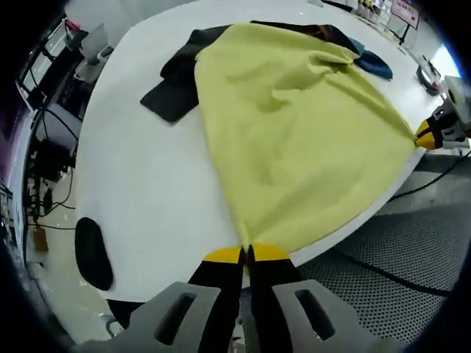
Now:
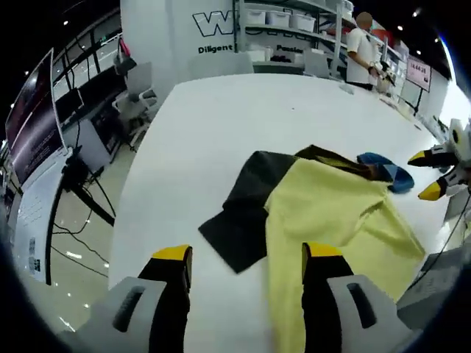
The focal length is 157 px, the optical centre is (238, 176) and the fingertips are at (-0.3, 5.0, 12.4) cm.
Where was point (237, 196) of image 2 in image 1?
[170, 60]
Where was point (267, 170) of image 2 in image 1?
[203, 37]
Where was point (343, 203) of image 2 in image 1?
[288, 52]
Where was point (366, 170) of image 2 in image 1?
[319, 33]
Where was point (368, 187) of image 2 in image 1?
[321, 45]
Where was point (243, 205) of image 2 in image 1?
[176, 65]
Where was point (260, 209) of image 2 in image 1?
[191, 61]
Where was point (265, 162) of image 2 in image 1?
[202, 34]
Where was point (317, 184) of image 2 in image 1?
[256, 39]
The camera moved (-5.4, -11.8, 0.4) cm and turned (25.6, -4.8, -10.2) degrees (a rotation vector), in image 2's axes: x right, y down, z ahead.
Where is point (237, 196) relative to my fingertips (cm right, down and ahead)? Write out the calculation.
In image 1: (170, 60)
Lens distortion: too large to triangulate
Estimated depth: about 22.9 cm
Right of the camera = (x - centre x) * depth / focal length = (237 - 238) * 22.9 / 157 = -0.1 cm
Down from the camera = (y - centre y) * depth / focal length = (196 - 176) * 22.9 / 157 = 2.9 cm
Offset = (right, down, depth) - fingertips = (-0.1, 2.9, 22.9) - (-0.3, 5.0, 12.4) = (0.2, -2.1, 10.5) cm
Would the fingertips close on that exact spot? no
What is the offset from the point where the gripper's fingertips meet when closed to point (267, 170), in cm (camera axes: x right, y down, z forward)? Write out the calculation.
In image 1: (203, 37)
Lens distortion: too large to triangulate
Estimated depth: about 24.3 cm
Right of the camera = (x - centre x) * depth / focal length = (267 - 238) * 24.3 / 157 = 4.5 cm
Down from the camera = (y - centre y) * depth / focal length = (170 - 176) * 24.3 / 157 = -0.9 cm
Offset = (right, down, depth) - fingertips = (4.5, -0.9, 24.3) - (-0.3, 5.0, 12.4) = (4.8, -5.9, 11.9) cm
Would the fingertips close on that exact spot? no
